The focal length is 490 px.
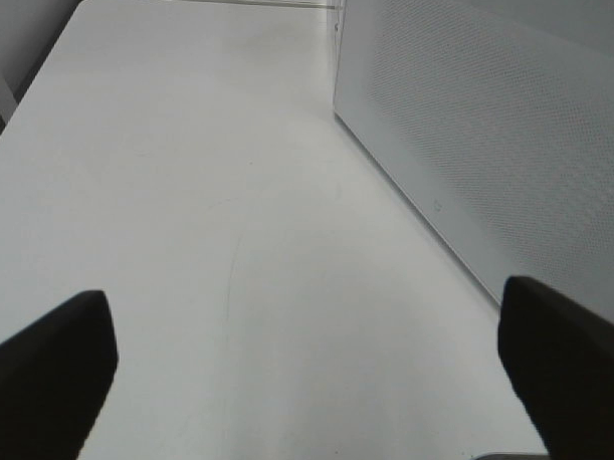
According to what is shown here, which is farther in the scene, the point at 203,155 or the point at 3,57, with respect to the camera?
the point at 3,57

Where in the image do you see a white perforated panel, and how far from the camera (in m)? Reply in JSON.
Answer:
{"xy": [491, 140], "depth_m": 0.349}

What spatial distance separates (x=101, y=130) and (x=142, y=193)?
0.344 ft

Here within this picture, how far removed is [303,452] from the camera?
334 millimetres

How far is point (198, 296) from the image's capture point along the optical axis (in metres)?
0.40

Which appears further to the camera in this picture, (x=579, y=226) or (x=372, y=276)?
(x=372, y=276)

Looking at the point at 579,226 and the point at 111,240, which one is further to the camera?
the point at 111,240

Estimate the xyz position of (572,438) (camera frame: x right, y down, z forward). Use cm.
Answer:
(5.0, 4.0, 9.7)

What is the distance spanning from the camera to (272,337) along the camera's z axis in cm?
38.2

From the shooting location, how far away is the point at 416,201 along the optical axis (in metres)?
0.46

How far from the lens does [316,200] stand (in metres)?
0.47

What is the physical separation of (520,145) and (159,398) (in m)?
0.30

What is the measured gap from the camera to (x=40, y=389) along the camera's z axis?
92 millimetres

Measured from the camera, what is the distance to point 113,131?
0.52 m

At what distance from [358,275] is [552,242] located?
5.93 inches

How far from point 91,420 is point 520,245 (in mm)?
322

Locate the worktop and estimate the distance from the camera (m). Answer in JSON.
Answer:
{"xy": [189, 189], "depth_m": 0.470}

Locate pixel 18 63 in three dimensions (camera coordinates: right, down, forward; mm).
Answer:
(-347, -200, 595)

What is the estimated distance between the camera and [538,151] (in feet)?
1.04
